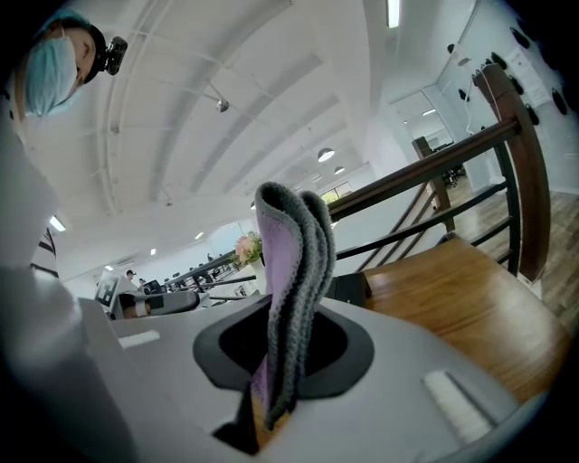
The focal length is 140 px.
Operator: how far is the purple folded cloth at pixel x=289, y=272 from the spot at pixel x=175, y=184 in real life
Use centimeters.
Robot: approx. 556.3 centimeters
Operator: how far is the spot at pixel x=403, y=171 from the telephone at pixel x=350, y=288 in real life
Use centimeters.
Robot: approx. 51.3 centimeters
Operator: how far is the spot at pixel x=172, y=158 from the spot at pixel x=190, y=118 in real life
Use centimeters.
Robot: approx. 133.2 centimeters
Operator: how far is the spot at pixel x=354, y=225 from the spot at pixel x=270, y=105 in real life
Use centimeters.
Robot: approx. 349.4 centimeters
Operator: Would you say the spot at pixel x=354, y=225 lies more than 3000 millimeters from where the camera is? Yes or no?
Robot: no
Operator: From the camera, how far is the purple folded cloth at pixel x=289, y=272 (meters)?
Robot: approx. 0.076 meters
